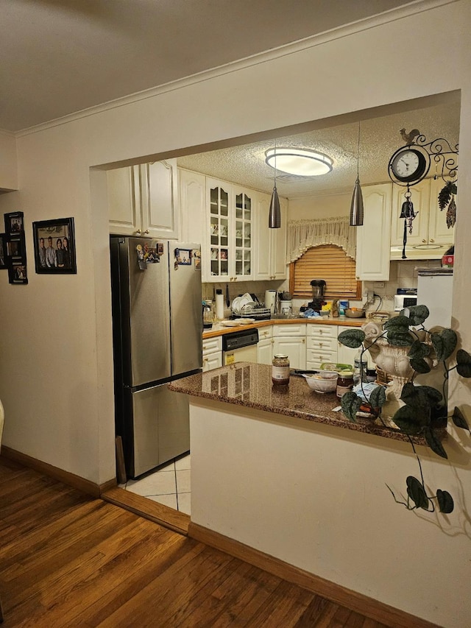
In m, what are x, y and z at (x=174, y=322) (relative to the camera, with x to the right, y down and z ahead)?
(-0.46, 0.06, 3.22)

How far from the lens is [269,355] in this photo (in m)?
4.99

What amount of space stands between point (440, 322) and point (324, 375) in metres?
0.60

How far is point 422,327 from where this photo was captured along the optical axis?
167cm

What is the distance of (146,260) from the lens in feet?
9.64

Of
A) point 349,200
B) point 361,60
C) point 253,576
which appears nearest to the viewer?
point 361,60

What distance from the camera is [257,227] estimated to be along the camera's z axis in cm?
512

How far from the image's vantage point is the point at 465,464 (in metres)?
1.59

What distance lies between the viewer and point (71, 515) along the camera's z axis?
8.57 ft

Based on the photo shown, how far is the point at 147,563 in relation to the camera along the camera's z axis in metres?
2.17

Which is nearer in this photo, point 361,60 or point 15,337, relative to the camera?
point 361,60

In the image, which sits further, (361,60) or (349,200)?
(349,200)

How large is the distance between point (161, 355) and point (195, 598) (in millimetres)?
1594

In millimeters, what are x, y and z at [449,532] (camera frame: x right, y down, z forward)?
(828, 846, 1654)

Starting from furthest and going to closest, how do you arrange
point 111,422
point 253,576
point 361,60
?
point 111,422
point 253,576
point 361,60

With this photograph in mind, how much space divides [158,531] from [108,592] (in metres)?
0.49

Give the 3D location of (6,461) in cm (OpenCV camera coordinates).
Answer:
(-178, 115, 332)

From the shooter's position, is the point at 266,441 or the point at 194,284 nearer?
the point at 266,441

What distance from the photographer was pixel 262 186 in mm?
4930

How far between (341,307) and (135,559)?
3.86 meters

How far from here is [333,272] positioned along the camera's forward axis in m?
5.48

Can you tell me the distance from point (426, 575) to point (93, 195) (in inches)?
102

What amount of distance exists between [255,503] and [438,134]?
286 centimetres
